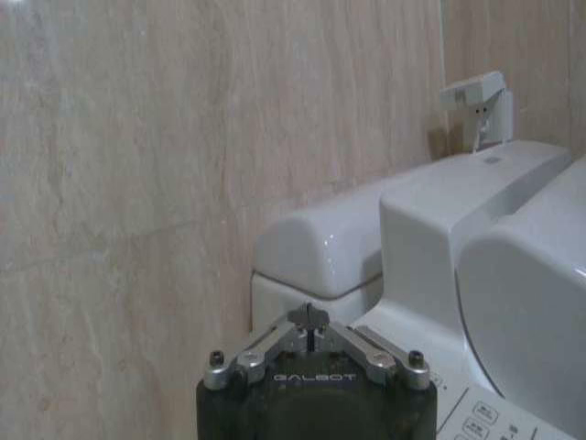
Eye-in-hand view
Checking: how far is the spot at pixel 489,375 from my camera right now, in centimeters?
Its depth is about 20.1 cm.
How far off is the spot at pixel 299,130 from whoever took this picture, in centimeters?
That's 48.5 cm.
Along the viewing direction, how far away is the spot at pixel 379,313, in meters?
The spot at pixel 379,313 sits about 0.252 m away.
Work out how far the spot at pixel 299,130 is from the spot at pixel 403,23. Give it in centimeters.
38.4 cm
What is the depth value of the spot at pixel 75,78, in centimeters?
29.8 cm, roughly.
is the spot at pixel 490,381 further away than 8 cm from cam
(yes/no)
Yes.
